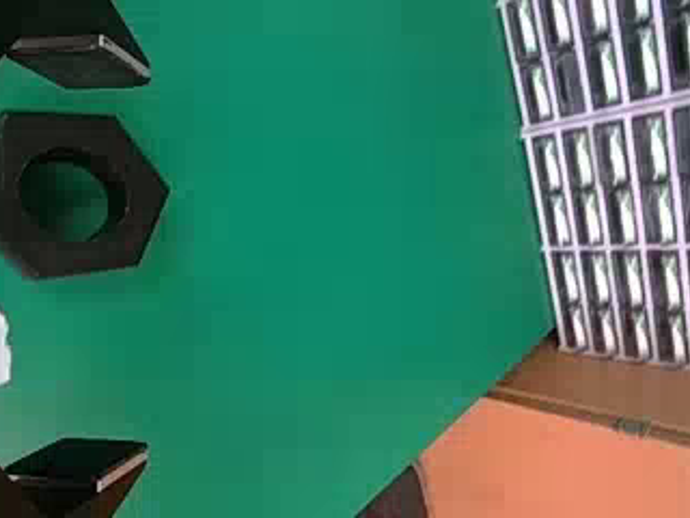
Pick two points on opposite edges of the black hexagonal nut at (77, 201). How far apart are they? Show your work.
Physical size ≈ 8.6 cm
Endpoints: (77, 115), (77, 273)
Size in the image = 273 - 115 = 158 px
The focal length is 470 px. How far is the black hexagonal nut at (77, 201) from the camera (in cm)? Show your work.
Distance = focal length · physical size / size in the image = 470 · 8.6 / 158 = 25.6 cm
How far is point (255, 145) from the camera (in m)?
0.373
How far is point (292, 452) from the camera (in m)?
0.390
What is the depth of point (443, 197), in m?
0.527
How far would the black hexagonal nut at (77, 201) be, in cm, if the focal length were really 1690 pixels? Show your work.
Distance = focal length · physical size / size in the image = 1690 · 8.6 / 158 = 92.0 cm
